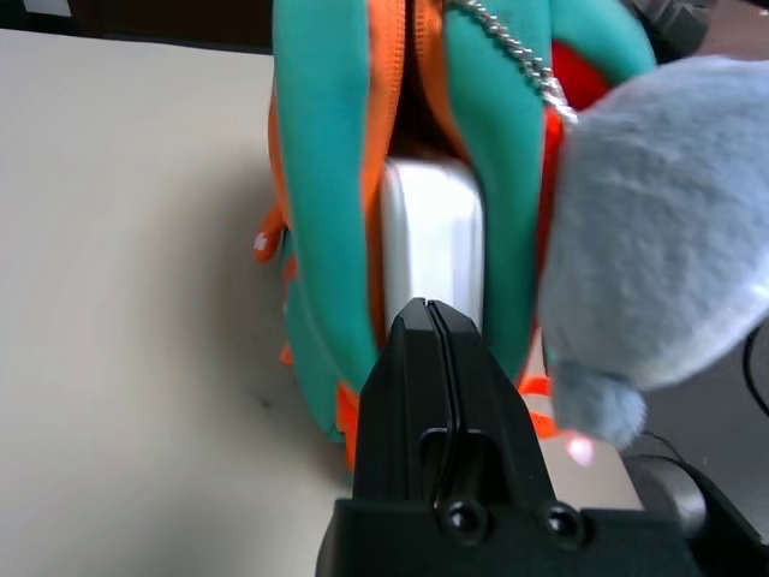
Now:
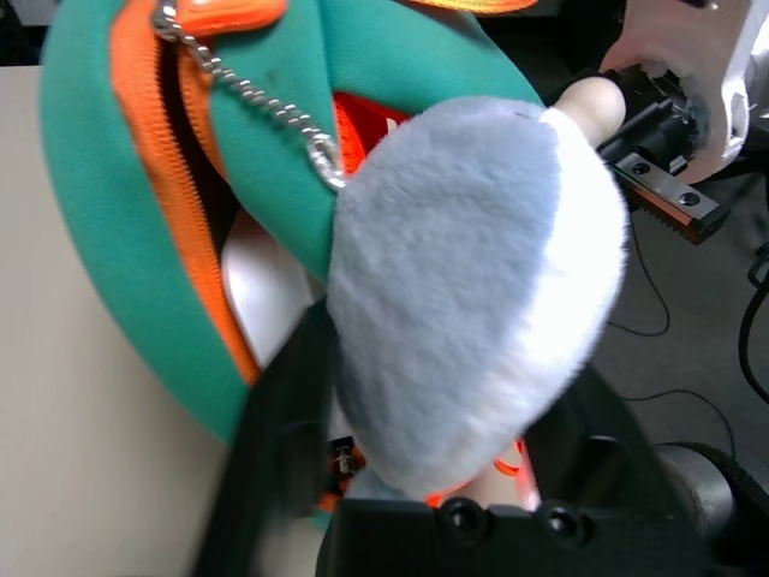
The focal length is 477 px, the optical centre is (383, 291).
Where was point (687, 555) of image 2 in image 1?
on the gripper
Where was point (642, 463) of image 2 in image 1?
on the gripper
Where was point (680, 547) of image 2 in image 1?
on the gripper
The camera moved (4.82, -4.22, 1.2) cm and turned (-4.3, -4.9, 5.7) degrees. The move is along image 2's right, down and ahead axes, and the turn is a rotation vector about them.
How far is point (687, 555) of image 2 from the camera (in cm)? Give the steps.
Match in image 1: it moves with the camera, so can't triangulate
Depth by eye ≈ 6.0 cm
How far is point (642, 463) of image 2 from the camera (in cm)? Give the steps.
Match in image 1: it moves with the camera, so can't triangulate
Depth by eye ≈ 7.5 cm
